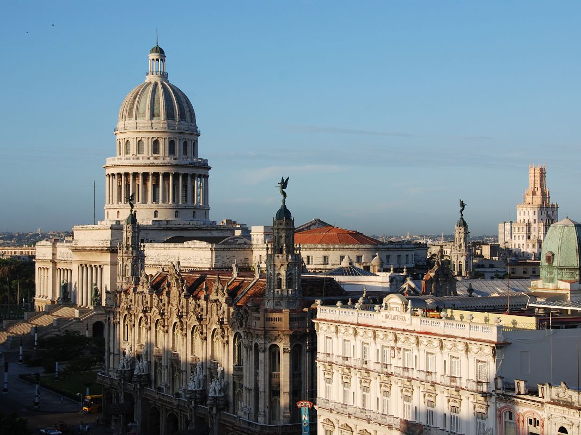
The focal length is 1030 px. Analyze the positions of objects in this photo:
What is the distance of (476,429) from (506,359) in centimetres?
484

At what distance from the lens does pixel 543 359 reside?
64943 millimetres

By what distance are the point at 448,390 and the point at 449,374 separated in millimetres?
1075

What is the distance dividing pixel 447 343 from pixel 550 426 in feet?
36.0

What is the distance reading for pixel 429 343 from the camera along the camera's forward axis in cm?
6908

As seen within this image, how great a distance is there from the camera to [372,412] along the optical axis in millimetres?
74623

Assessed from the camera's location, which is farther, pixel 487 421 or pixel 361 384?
pixel 361 384

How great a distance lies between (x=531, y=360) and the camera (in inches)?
2540

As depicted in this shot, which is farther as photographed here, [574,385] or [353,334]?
[353,334]

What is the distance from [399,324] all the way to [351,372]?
746cm

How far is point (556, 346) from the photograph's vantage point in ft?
215

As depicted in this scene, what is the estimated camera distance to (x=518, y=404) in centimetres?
6035

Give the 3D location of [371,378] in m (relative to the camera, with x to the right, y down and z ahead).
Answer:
(5.91, 11.83, 75.50)

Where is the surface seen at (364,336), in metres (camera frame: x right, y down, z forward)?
(5.53, 8.92, 76.88)

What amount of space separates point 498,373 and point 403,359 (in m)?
10.2

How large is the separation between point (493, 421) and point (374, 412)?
44.2ft

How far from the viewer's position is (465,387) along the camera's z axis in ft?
213

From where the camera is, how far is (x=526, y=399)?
59906 mm

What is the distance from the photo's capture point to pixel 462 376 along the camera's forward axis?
6569 centimetres

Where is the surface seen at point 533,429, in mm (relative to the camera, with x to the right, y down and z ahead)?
(13992, 12219, 59247)

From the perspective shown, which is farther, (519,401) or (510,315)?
(510,315)
